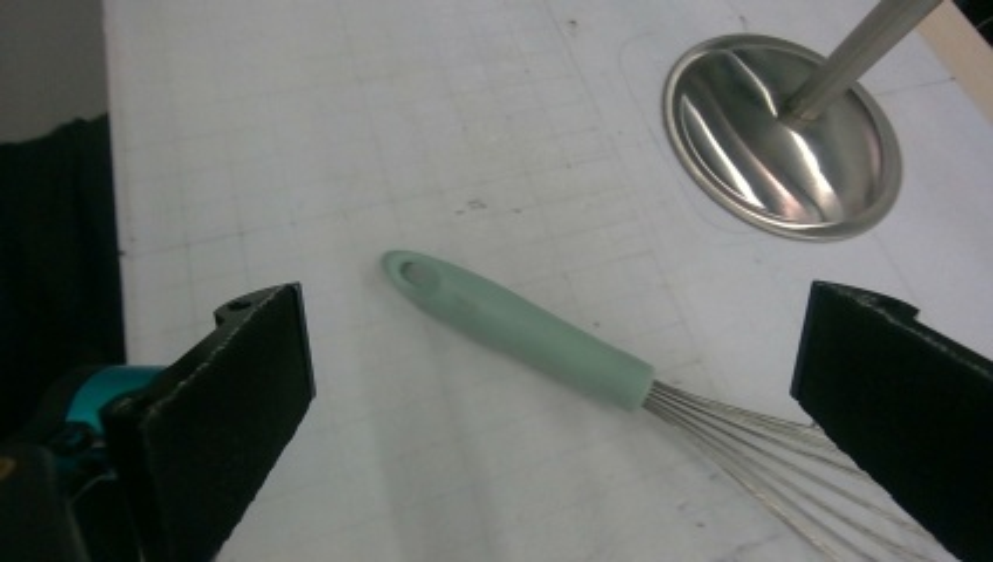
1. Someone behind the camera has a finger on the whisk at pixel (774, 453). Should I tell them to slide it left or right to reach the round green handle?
Left
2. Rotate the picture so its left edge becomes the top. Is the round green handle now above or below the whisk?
Above
